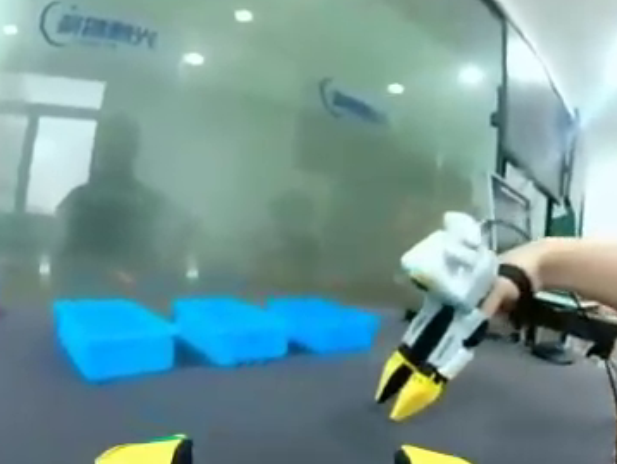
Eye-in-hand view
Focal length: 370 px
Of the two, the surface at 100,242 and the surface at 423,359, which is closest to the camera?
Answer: The surface at 423,359
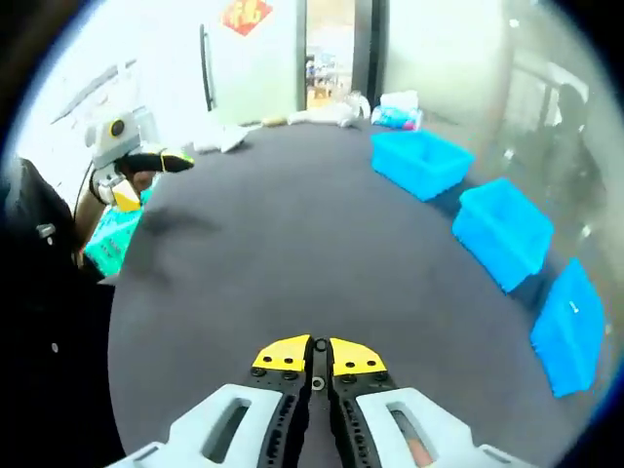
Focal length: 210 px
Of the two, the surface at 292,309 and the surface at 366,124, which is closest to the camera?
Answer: The surface at 292,309
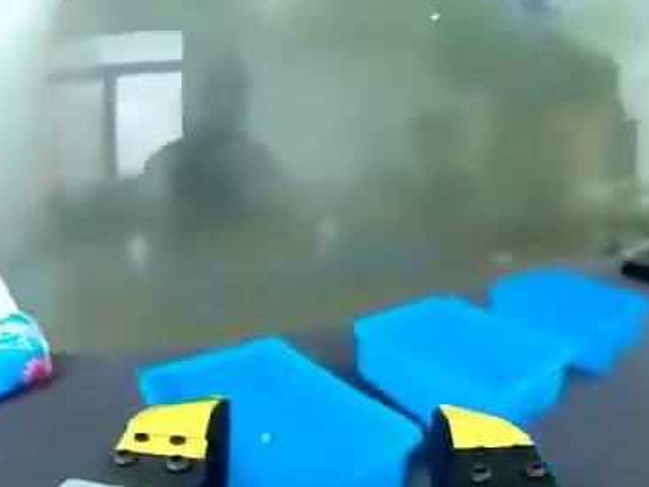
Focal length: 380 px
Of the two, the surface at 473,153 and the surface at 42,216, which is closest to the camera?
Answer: The surface at 42,216
